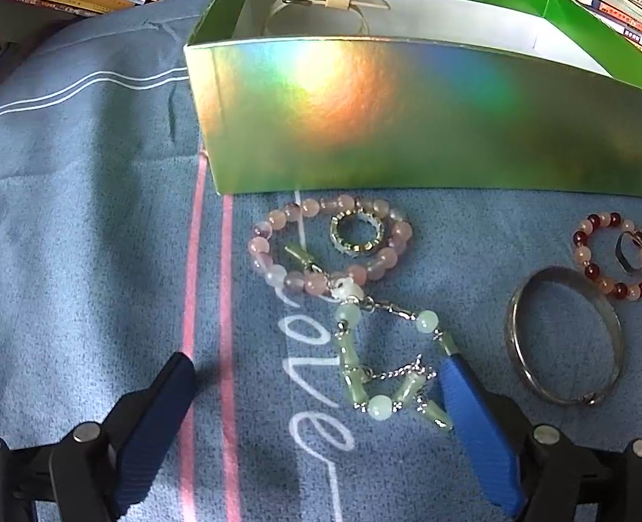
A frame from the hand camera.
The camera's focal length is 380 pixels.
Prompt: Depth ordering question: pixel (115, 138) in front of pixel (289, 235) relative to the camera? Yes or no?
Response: no

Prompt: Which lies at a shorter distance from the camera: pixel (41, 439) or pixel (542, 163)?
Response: pixel (41, 439)

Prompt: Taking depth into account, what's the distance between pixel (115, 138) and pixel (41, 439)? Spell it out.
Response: six inches

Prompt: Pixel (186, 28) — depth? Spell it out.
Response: eleven inches

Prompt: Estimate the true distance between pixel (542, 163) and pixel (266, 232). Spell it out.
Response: five inches

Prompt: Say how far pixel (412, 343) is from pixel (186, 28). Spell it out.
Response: thirteen inches

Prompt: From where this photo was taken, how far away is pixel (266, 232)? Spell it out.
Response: six inches

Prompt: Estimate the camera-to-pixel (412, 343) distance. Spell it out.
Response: five inches

